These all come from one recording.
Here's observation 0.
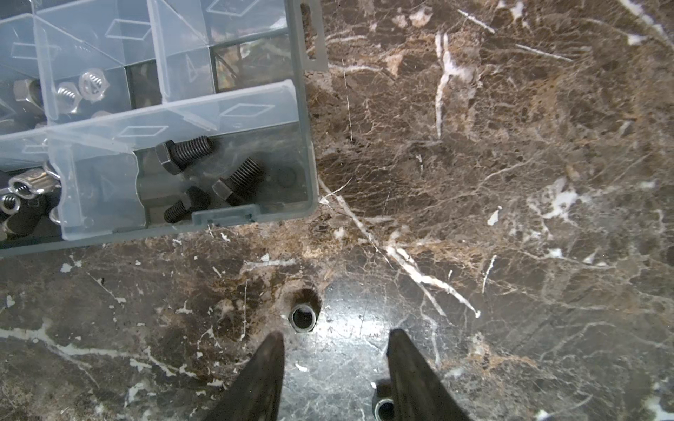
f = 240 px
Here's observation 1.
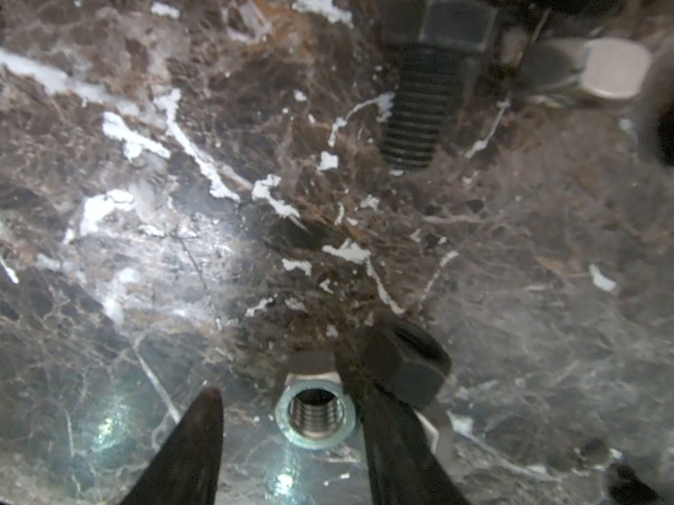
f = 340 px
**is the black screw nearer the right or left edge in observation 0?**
left

